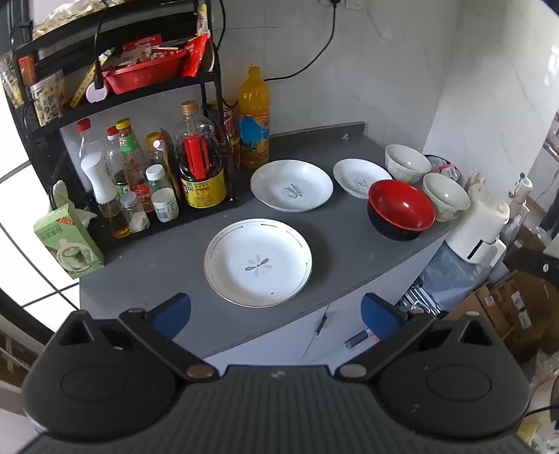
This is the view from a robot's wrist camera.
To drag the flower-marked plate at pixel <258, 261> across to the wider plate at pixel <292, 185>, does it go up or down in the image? Up.
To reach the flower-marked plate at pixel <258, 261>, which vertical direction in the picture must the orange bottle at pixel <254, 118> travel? Down.
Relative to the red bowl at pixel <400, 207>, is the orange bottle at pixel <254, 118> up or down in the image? Up.
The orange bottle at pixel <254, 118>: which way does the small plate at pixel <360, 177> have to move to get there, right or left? Left.
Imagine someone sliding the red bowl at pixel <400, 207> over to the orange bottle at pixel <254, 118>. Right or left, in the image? Left.
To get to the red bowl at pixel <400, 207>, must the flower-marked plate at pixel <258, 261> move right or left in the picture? Right.
